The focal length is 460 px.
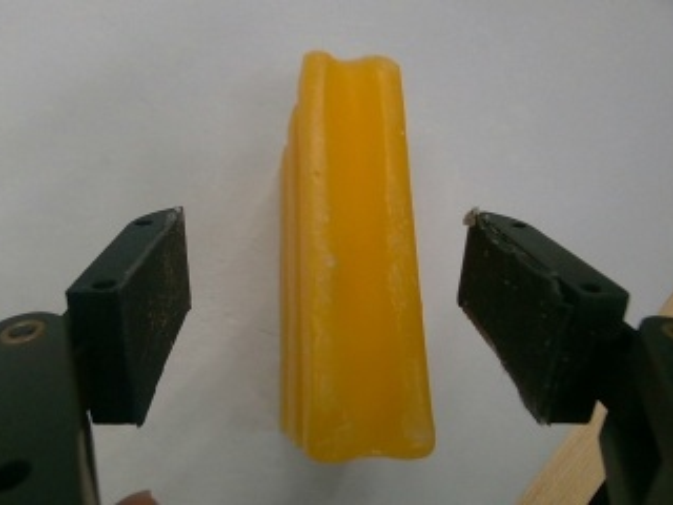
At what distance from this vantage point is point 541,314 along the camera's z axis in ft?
0.27

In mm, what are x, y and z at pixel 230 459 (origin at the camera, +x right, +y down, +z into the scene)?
(-37, 73, 157)

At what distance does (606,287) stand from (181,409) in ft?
0.45

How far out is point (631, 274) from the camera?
0.696 feet

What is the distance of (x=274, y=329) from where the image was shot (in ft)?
0.57

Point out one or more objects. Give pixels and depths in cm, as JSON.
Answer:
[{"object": "yellow-orange bar", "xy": [356, 261], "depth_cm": 11.3}]

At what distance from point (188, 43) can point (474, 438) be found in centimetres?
20.5

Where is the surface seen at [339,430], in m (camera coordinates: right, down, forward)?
(0.001, 0.039, 0.101)

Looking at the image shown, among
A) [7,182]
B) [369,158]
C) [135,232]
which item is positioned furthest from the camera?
[7,182]

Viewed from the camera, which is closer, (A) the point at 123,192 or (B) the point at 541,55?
(A) the point at 123,192

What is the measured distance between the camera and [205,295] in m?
0.17

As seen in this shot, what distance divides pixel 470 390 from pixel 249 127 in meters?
0.14

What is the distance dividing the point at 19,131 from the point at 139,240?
0.13 meters

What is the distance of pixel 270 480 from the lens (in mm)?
158

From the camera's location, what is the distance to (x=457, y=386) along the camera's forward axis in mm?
181

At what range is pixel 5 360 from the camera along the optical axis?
0.06 m

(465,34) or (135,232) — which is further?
(465,34)

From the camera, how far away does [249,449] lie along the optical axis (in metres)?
0.16
